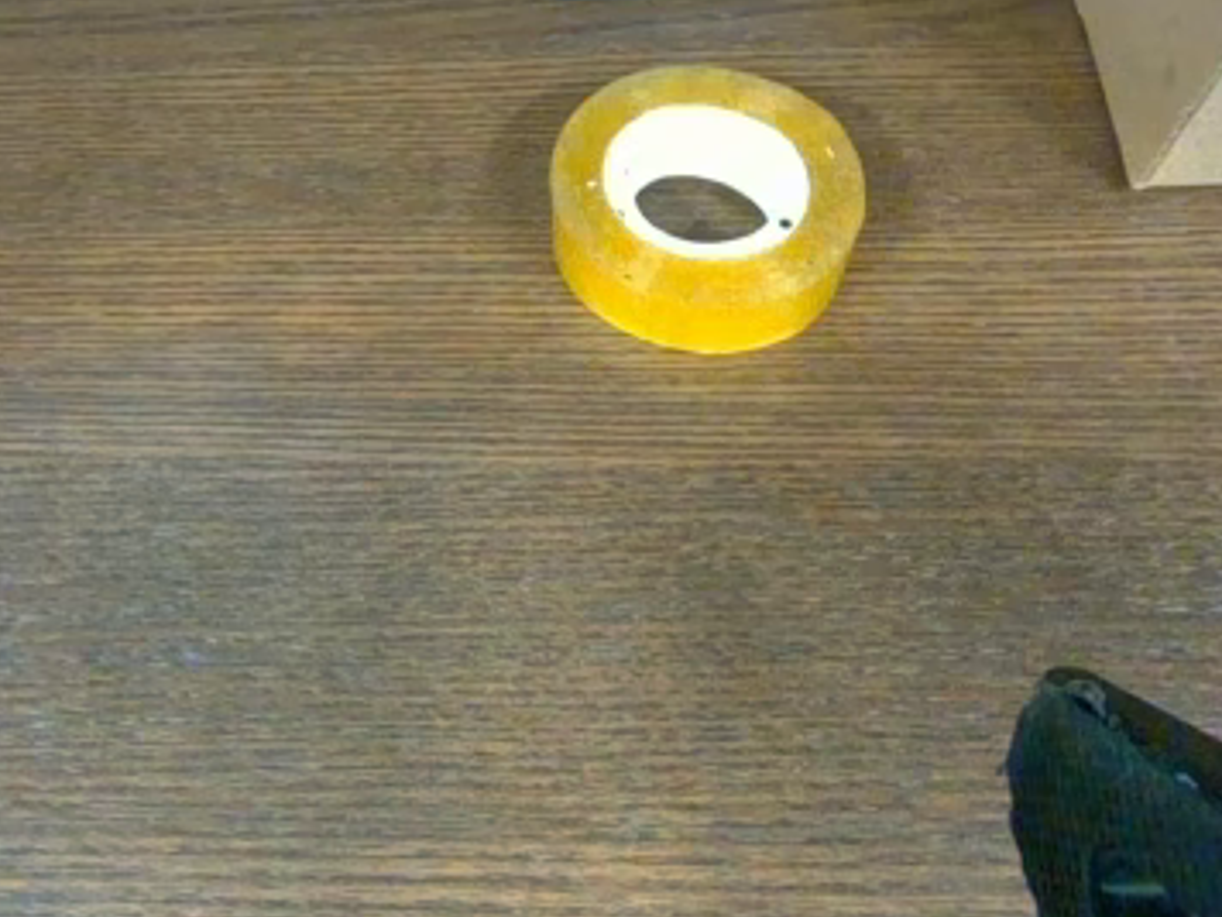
How much is the width of the yellow tape roll at (715, 125)?
A. 2.2 in
B. 3.9 in
=> A.
